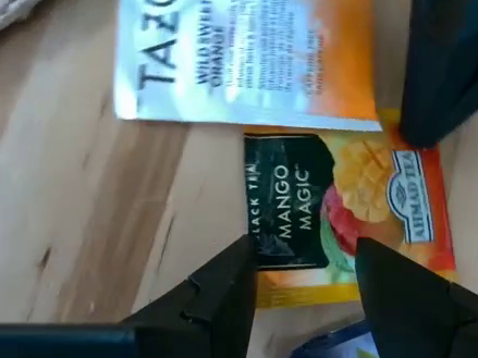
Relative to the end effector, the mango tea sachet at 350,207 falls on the right.
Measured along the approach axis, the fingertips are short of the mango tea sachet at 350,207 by 11 millimetres.
